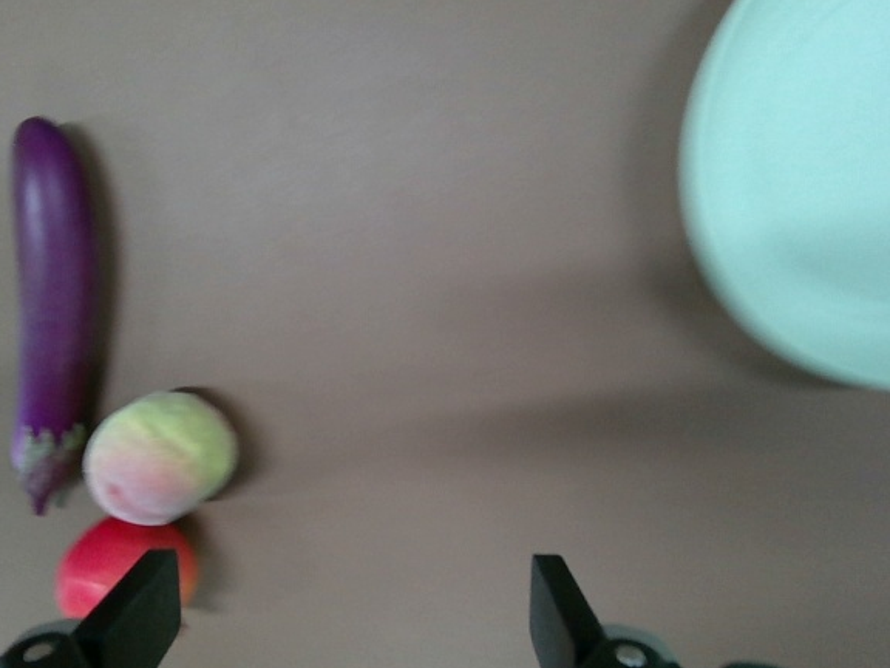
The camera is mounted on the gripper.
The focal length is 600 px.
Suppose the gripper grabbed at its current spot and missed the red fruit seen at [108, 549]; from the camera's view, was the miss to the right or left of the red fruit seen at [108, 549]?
right
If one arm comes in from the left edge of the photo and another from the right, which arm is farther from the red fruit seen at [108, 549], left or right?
right
